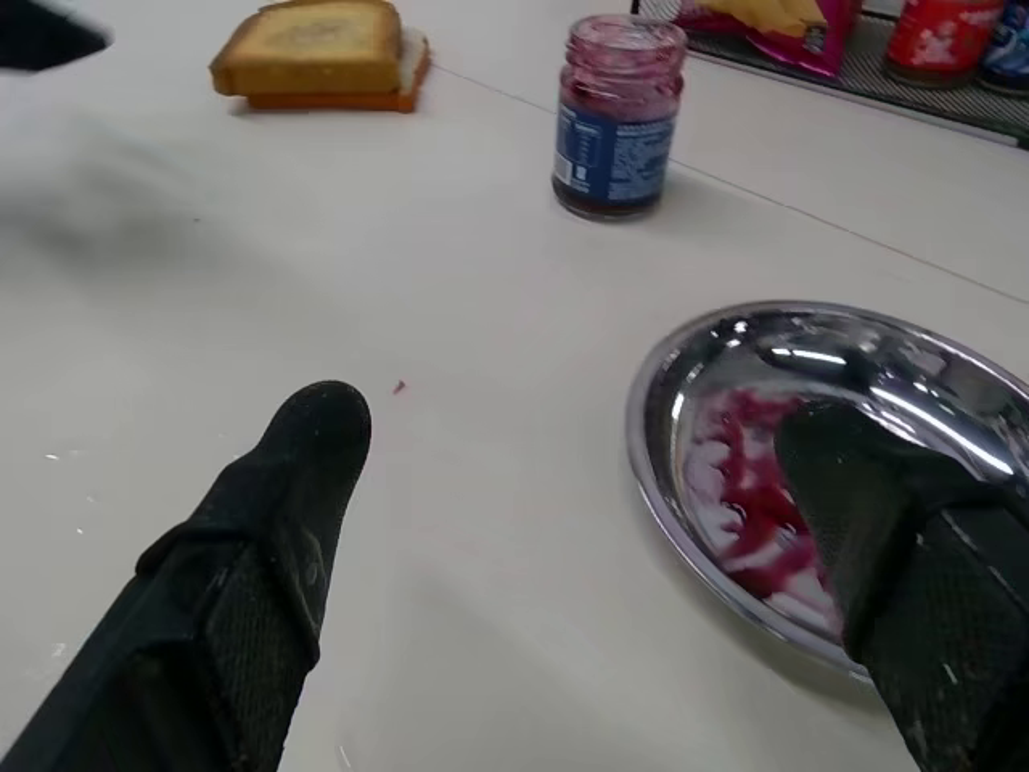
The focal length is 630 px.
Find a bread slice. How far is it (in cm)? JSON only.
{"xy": [327, 47], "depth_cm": 40.3}
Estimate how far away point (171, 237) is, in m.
0.303
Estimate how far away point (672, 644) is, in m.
0.171
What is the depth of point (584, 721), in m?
0.158
